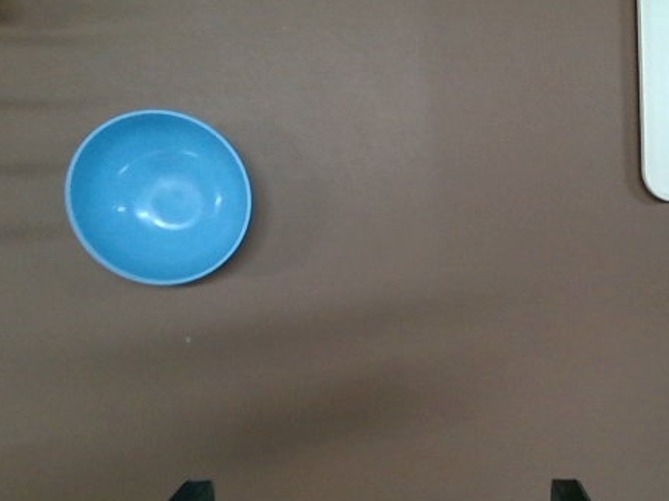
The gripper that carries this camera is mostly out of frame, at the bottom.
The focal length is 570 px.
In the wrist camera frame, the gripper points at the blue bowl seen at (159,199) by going up.
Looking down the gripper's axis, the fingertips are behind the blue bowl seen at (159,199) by 31.8 centimetres.
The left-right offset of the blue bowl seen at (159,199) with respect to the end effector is 20.8 centimetres left.
